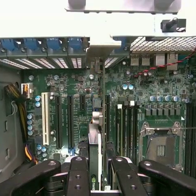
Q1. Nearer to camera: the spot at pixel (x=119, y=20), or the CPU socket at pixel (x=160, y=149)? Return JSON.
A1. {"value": "spot at pixel (x=119, y=20)"}

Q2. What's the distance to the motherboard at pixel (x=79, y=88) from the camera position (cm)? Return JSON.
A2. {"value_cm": 27.0}

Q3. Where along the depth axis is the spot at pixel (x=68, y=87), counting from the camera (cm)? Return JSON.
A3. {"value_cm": 26.8}

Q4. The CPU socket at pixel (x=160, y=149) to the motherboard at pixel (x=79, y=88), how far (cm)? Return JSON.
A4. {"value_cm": 17.8}

